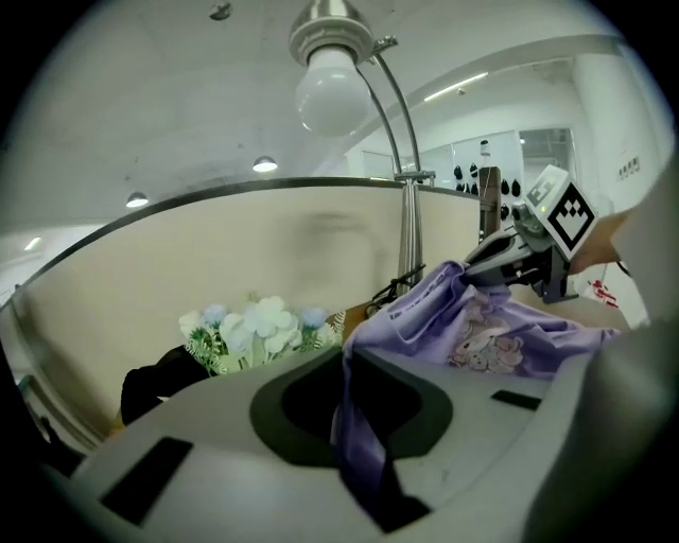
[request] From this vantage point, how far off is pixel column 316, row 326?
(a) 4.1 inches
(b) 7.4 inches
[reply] b
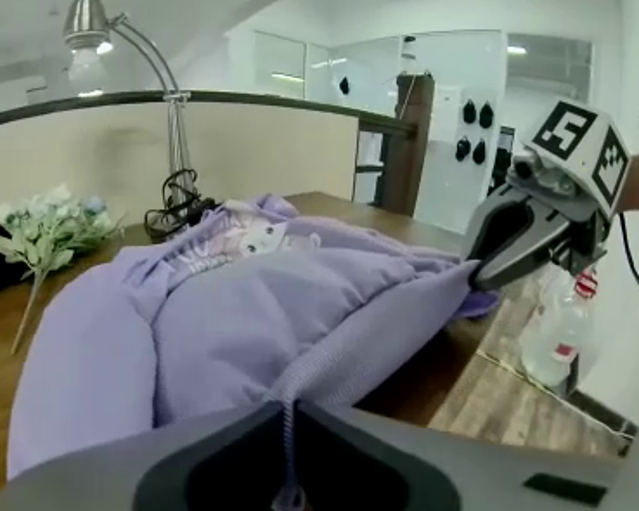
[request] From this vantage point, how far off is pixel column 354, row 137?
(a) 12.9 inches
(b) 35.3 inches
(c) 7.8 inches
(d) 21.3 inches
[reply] b
